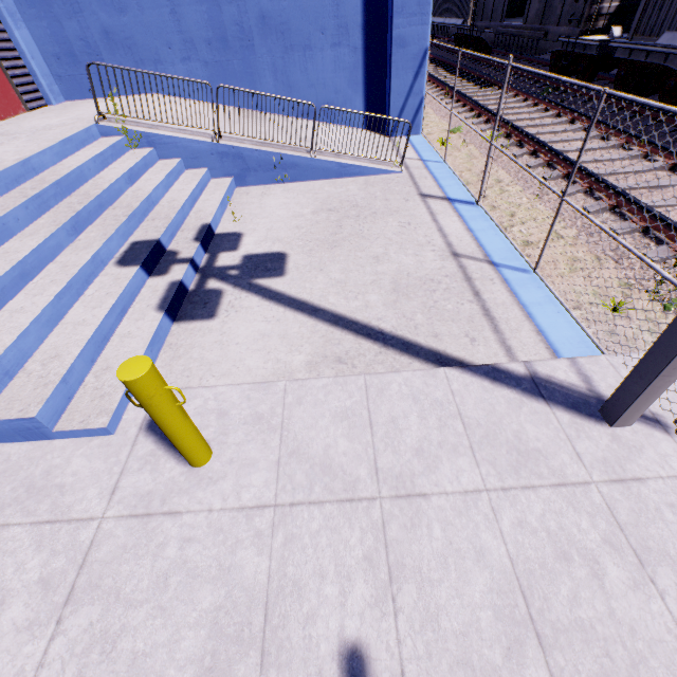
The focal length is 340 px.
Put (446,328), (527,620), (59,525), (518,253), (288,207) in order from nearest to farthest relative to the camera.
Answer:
(527,620) < (59,525) < (446,328) < (518,253) < (288,207)

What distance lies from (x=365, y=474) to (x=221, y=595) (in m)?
1.27

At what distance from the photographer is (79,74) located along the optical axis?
9102 mm

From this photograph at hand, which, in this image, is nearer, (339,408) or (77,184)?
(339,408)

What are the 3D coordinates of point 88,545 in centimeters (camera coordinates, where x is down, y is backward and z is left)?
(155, -253, 187)

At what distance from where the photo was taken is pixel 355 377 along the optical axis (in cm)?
350

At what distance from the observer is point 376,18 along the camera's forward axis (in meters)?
8.59

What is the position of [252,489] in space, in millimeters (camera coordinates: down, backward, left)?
(1222, -2744, 699)

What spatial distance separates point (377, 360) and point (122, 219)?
4.60 metres

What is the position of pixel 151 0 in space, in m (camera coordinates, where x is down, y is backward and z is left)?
(-8.18, -8.20, 4.52)

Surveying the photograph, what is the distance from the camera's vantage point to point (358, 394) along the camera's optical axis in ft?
11.0

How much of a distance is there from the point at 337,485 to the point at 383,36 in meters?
11.0

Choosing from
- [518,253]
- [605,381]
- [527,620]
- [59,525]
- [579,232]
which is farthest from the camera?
[579,232]

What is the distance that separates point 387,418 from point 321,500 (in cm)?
93

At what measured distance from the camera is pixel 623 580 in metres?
2.16

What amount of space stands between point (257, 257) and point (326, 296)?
1.65 meters

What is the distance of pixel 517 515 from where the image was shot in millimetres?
2471

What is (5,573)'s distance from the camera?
2.43m

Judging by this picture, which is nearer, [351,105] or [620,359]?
[620,359]

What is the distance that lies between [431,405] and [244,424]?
1.76 m

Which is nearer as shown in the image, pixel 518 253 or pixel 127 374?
pixel 127 374

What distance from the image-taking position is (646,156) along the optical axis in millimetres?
7297

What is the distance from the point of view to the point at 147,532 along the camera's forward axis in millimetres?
2564
